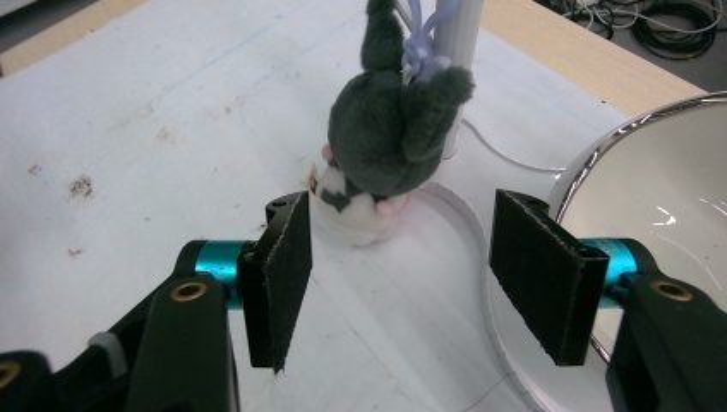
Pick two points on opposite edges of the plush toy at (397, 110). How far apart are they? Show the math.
Real size ≈ 12.0 cm
Edge pixels: (352, 242), (425, 32)
Size in pixels = √((425 − 352)² + (242 − 32)²) = 222 px
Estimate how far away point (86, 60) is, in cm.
35.4
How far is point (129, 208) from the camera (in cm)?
27.1
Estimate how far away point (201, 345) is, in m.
0.055
